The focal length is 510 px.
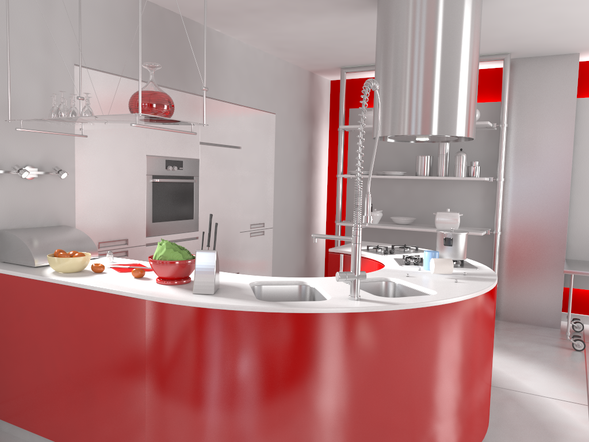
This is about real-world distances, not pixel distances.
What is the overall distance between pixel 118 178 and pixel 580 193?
4.13 metres

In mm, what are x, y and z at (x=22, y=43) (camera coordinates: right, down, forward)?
(-1501, -978, 2812)

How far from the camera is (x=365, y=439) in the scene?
2.04 m

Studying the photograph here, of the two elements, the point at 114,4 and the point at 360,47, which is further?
the point at 360,47

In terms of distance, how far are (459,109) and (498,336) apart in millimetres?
2496

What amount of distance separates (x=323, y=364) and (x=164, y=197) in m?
2.30

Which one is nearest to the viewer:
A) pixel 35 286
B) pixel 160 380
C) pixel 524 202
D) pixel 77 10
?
pixel 160 380

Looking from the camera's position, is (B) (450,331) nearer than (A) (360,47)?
Yes

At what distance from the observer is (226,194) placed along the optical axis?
4559mm

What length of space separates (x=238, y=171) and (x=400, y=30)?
83.9 inches

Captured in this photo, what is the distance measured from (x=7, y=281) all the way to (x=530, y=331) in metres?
4.37

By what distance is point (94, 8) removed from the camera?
10.5 feet

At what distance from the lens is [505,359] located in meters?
4.02

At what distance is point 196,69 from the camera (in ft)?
13.4

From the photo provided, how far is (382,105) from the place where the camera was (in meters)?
3.17

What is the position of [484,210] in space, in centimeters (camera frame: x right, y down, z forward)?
(195, -11, 525)

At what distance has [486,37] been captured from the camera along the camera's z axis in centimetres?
427

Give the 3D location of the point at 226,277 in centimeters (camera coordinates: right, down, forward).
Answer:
(-33, 28, 252)

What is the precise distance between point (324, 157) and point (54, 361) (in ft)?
14.5

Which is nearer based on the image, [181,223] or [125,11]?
[125,11]

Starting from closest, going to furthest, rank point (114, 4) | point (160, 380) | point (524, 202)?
point (160, 380), point (114, 4), point (524, 202)

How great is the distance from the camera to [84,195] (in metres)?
3.23

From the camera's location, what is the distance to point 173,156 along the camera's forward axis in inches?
155
